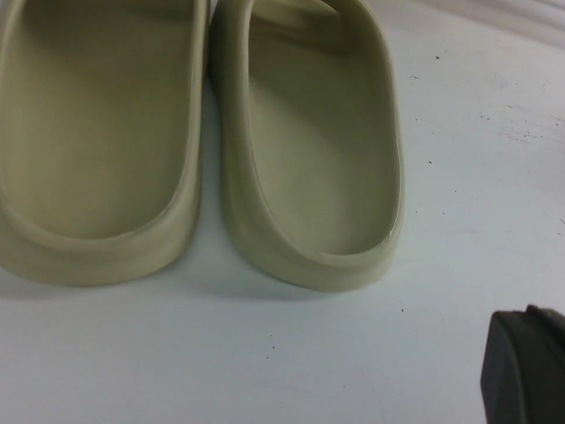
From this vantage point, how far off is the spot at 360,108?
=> 11.8 in
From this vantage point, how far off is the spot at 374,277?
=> 9.5 in
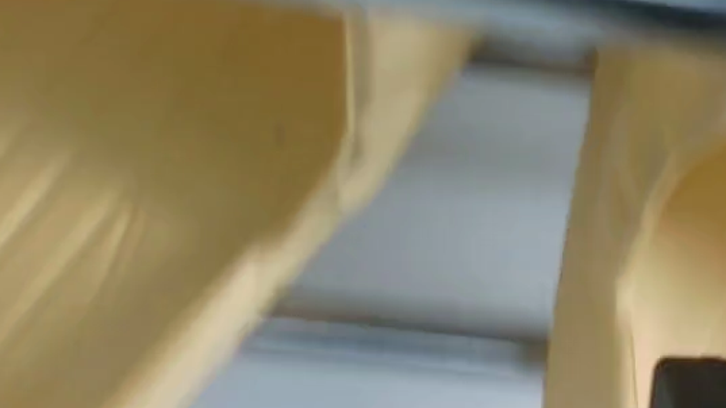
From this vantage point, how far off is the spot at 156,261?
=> 7.6 in
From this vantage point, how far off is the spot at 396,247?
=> 11.6 in
